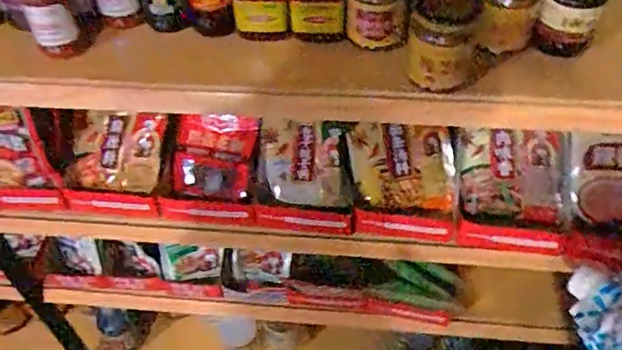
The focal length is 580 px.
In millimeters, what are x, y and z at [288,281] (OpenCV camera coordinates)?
(-42, 199, 1086)

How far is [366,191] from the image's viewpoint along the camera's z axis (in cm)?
91.3

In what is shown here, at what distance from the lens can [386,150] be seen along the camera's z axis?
0.897 m

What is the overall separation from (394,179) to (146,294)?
0.559 meters

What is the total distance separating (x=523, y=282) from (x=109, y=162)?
28.71 inches

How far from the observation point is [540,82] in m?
0.768

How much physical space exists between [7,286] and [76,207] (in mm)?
355

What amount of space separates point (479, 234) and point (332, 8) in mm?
431

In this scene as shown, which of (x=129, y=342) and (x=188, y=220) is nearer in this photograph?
(x=188, y=220)

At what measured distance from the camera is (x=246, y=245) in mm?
951

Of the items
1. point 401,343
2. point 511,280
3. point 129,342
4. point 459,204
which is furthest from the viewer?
point 129,342

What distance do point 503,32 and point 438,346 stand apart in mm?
828

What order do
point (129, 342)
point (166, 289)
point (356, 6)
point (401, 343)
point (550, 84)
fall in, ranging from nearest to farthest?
1. point (356, 6)
2. point (550, 84)
3. point (166, 289)
4. point (401, 343)
5. point (129, 342)

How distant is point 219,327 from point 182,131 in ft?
2.236

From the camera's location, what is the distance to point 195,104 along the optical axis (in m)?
0.729

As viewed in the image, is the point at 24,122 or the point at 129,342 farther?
the point at 129,342

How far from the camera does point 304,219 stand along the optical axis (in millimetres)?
906

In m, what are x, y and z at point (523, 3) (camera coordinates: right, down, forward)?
(0.240, -0.193, 0.652)

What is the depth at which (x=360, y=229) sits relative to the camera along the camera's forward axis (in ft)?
2.962

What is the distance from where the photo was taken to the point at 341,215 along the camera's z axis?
90.1 centimetres

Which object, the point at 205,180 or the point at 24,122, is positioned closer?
the point at 24,122

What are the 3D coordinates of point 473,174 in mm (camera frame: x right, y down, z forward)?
(256, -1, 915)

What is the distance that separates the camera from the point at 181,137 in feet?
2.964
